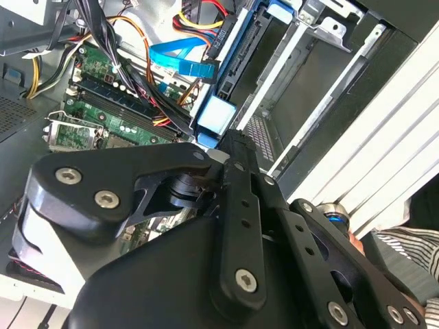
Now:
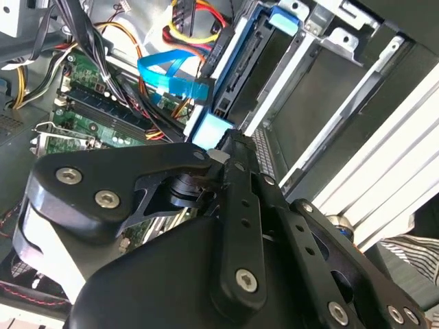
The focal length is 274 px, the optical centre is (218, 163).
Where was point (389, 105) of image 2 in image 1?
[374, 86]
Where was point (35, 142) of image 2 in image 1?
[47, 130]
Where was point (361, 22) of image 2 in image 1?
[348, 11]
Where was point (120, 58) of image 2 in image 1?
[128, 51]
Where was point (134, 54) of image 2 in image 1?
[141, 47]
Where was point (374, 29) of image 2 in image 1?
[360, 18]
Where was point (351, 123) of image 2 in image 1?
[341, 103]
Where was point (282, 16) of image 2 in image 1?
[279, 6]
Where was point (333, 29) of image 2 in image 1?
[324, 18]
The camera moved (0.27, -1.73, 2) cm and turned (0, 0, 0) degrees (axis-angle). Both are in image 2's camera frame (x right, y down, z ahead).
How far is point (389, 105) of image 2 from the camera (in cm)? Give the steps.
Same point in image 1: (374, 86)
Lens distortion: small
With the camera's turn undone = (374, 86) rotated by (0, 0, 0) degrees = (374, 86)
Shift in y = 86 - 105 = -19 px
Pixels from centre = 86 - 163 = -77 px
Depth = (focal length * move down - pixels from centre * move ahead) / shift = (274 * (-1.73) - (-77) * 2) / (-19) = (-474.02 - (-154)) / (-19) = -320.02 / (-19) = 16.8 cm
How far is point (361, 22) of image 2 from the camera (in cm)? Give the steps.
Same point in image 1: (348, 11)
Lens distortion: small
With the camera's turn undone = (348, 11) rotated by (0, 0, 0) degrees = (348, 11)
Shift in x = 348 - 361 = -13 px
Pixels from centre = 348 - 218 = 130 px
Depth = (focal length * move right - pixels from centre * move ahead) / shift = (274 * 0.27 - 130 * 2) / (-13) = (73.98 - 260) / (-13) = -186.02 / (-13) = 14.3 cm
